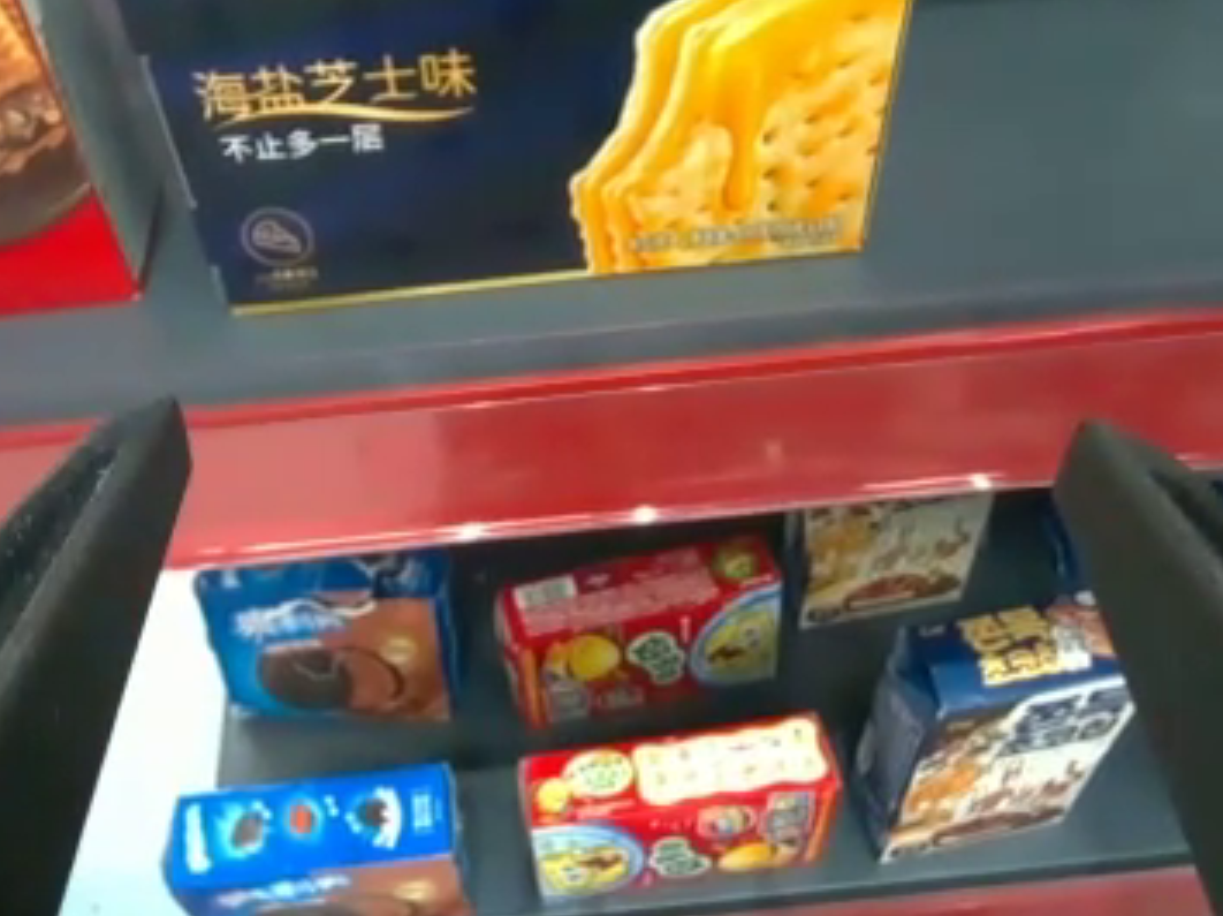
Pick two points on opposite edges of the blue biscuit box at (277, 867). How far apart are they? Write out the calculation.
True span ≈ 12.7 cm
Edges: (167, 881), (455, 845)
Span in pixels = √((455 − 167)² + (881 − 845)²) = 290 px
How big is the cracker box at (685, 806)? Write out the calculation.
True span ≈ 14.3 cm
Edges: (530, 831), (837, 782)
Span in pixels = √((837 − 530)² + (831 − 782)²) = 311 px
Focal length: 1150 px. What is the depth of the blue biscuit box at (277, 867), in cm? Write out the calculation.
Depth = focal length × true span / span in pixels = 1150 × 12.7 / 290 = 50.4 cm
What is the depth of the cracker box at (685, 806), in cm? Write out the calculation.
Depth = focal length × true span / span in pixels = 1150 × 14.3 / 311 = 52.9 cm
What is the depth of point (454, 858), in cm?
49.9
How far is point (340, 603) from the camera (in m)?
0.548
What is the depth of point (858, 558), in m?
0.583
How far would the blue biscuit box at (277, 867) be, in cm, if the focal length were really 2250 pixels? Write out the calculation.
Depth = focal length × true span / span in pixels = 2250 × 12.7 / 290 = 98.5 cm
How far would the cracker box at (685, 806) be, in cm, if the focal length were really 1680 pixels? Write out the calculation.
Depth = focal length × true span / span in pixels = 1680 × 14.3 / 311 = 77.2 cm
